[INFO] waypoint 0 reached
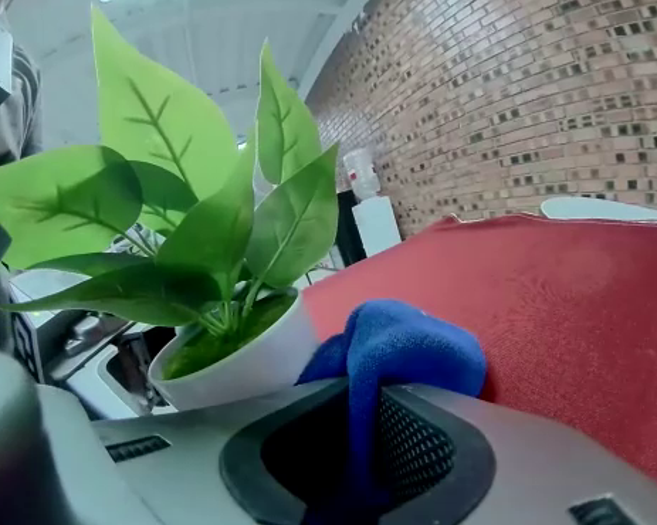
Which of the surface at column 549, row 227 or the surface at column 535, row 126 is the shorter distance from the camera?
The surface at column 549, row 227
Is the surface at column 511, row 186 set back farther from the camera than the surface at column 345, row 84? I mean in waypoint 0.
No
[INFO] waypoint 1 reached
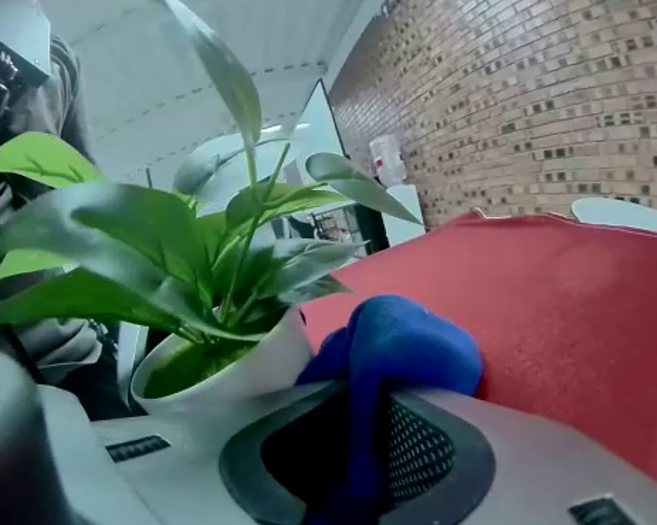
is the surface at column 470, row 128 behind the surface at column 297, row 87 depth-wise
No
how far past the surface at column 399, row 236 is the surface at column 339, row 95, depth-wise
Around 0.71 meters
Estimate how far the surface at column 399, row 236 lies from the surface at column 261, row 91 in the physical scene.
Around 3.53 meters
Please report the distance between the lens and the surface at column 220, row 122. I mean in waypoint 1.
Around 3.74 meters
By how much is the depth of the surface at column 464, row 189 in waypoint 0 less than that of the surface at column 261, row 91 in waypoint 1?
1.82 meters
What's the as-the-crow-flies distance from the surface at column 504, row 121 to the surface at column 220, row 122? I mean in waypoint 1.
Around 4.70 meters
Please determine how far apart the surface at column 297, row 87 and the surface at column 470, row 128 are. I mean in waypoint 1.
Around 3.59 meters
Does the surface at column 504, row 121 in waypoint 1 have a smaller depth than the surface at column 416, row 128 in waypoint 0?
Yes
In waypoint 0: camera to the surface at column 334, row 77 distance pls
Around 2.14 meters
